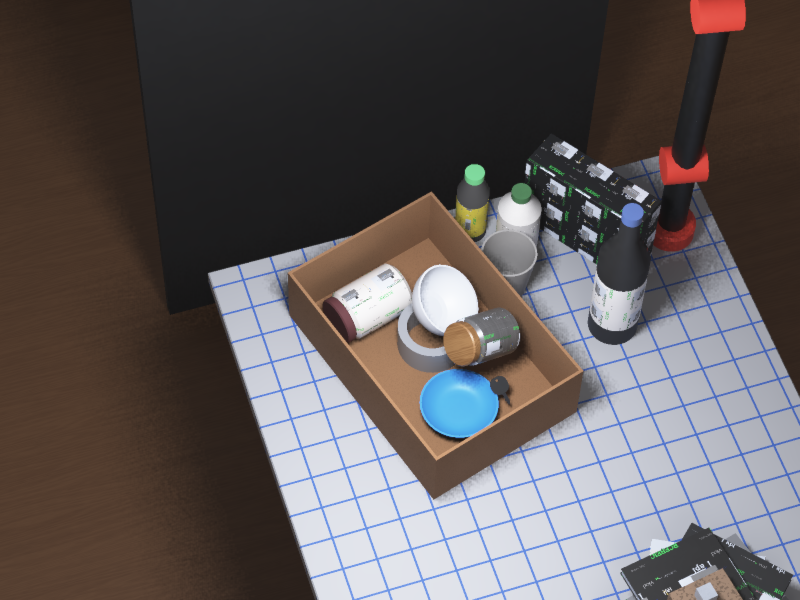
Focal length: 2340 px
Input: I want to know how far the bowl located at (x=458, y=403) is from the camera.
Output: 3.47 m
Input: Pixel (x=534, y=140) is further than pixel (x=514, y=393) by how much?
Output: 0.73 m
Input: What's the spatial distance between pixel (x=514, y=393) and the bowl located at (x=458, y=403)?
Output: 0.09 m
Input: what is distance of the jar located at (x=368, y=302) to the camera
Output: 3.47 m
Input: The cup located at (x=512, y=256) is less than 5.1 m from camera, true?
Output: Yes
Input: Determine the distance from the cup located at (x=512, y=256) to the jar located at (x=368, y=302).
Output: 0.25 m
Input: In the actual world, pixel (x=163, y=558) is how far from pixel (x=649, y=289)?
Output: 1.03 m
